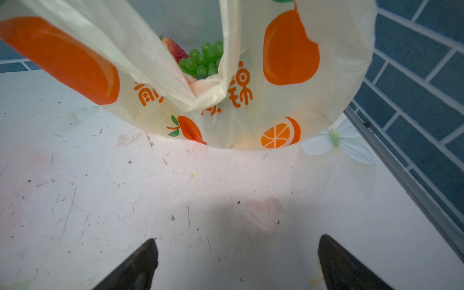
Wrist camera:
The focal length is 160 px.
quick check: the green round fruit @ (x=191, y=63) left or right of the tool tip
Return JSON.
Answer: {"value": "left"}
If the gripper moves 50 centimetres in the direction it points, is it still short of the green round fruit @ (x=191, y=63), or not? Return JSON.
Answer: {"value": false}
